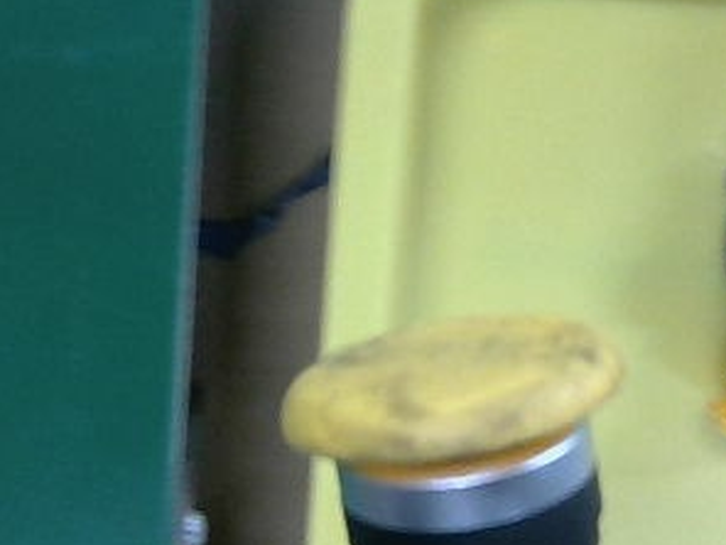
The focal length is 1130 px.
- Please tell me the depth of point column 474, row 82 as seen from the camera. Tell me briefly.
- It's 27.0 cm away.
- Which has the lower depth value, point column 364, row 136 or point column 398, row 430? Tell me briefly.
- That's point column 398, row 430.
- Point column 504, row 386 is it farther from camera than point column 89, row 298? Answer yes or no.
- No
- How far does point column 462, row 104 lie from the point of view of this shot? Tell me briefly.
- It's roughly 27.1 cm from the lens.
- What distance separates point column 557, row 448 from the camera? Tell me briefly.
- Roughly 12.3 cm.
